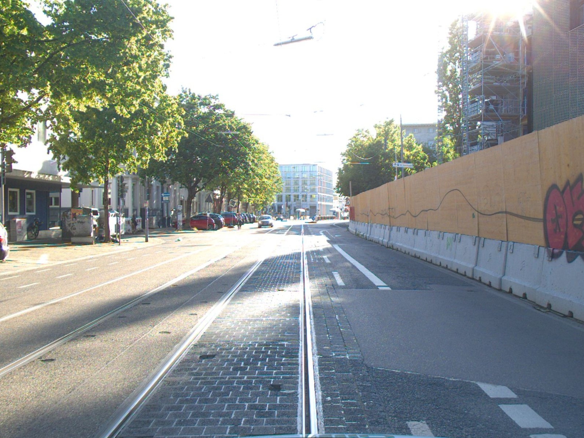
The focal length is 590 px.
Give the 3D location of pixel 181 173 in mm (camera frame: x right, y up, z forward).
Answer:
(-9019, 3579, 48647)

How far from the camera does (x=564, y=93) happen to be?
3808 cm

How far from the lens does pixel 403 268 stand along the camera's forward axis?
17.1 meters

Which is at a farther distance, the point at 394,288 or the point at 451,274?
the point at 451,274

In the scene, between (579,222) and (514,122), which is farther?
(514,122)

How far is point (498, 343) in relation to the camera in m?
7.30

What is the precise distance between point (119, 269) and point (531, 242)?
11.3 m

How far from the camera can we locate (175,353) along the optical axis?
6.71 m

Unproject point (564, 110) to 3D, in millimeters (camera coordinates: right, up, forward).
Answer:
(17973, 6843, 38087)

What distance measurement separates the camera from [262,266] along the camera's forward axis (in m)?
17.4

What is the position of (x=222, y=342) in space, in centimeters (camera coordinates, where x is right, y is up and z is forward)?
(-85, -143, 722)

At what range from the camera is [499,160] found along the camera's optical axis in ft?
42.0

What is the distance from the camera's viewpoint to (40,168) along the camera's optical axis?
34131 mm

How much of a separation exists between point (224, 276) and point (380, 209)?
19491mm

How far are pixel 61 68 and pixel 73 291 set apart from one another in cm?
851

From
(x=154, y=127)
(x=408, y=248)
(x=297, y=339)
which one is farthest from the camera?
(x=154, y=127)

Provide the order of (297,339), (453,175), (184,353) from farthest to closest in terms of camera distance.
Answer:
(453,175)
(297,339)
(184,353)

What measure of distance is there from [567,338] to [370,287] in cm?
517

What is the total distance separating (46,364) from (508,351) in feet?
17.0

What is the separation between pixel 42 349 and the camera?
7012 mm

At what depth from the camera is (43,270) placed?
17698 millimetres

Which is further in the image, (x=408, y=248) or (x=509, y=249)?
(x=408, y=248)

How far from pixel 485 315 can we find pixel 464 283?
431 centimetres
